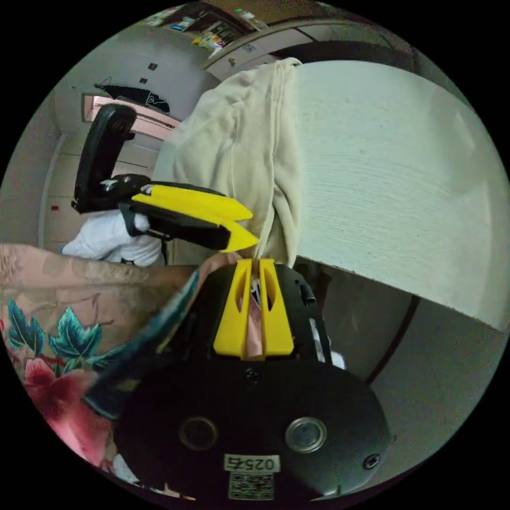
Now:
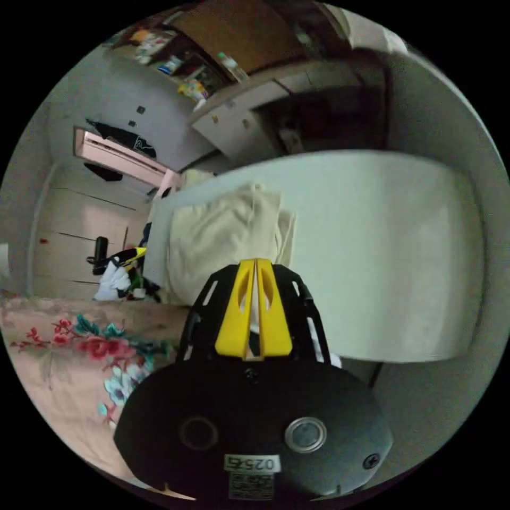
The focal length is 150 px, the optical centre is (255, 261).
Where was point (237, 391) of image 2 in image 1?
on the gripper
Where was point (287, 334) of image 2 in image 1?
on the gripper
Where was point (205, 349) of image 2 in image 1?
on the gripper
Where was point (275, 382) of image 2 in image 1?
on the gripper
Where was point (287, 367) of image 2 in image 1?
on the gripper
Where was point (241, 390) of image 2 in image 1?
on the gripper
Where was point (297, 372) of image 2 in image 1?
on the gripper
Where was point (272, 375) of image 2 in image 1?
on the gripper
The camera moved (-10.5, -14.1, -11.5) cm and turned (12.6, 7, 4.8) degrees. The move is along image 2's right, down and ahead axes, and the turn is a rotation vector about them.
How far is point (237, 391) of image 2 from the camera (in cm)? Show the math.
Match in image 1: it moves with the camera, so can't triangulate
Estimated depth ≈ 3.9 cm
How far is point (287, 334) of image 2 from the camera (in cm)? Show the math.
Match in image 1: it moves with the camera, so can't triangulate
Estimated depth ≈ 6.5 cm
